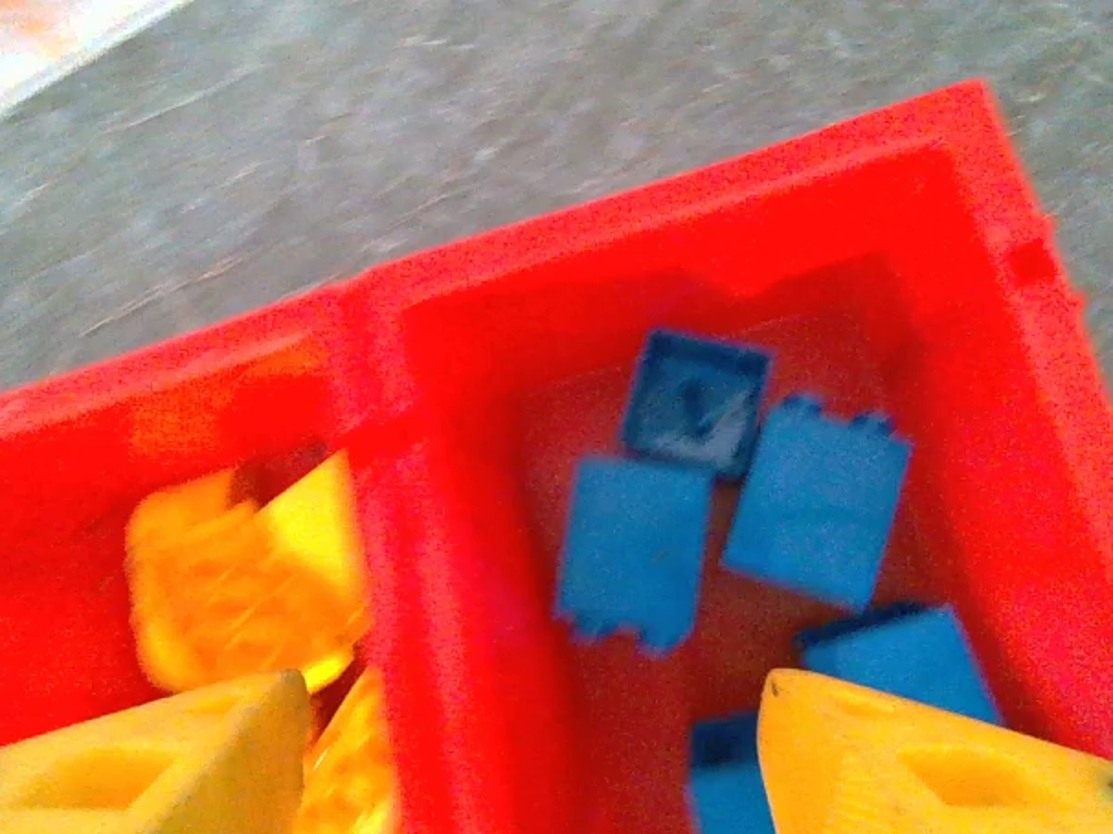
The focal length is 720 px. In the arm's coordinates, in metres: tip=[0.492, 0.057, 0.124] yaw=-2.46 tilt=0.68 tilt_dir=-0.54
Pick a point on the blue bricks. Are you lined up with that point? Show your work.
Blue bricks: pixel (636, 542)
Where the gripper would land if lowered straight down: (622, 642)
Gap right in the picture ≈ 0.004 m
Gap up in the picture ≈ 0.022 m
Picture right, in the arm's axes = (cos(yaw), sin(yaw)) = (cos(-2.46), sin(-2.46)) = (-0.777, -0.630)
Picture up, in the arm's axes = (-sin(yaw), cos(yaw)) = (0.630, -0.777)
Move = gap right × picture right + gap up × picture up = 0.004 × (-0.777, -0.630) + 0.022 × (0.630, -0.777) = (0.011, -0.020) m
Goal = tip + move = (0.492, 0.057) + (0.011, -0.020) = (0.503, 0.037) m
Distance to move = √(0.011² + (-0.020)²) = 0.023 m
Lined up (within 0.02 m)? 0.023 ≥ 0.02, so no
